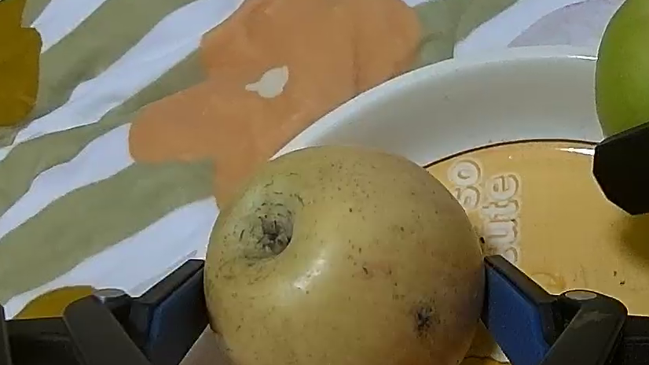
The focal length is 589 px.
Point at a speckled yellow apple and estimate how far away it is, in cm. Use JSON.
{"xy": [344, 283], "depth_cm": 11.7}
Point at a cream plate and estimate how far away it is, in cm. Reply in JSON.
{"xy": [434, 93], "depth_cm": 19.0}
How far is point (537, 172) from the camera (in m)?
0.183
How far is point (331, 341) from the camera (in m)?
0.115
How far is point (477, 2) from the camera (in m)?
0.510
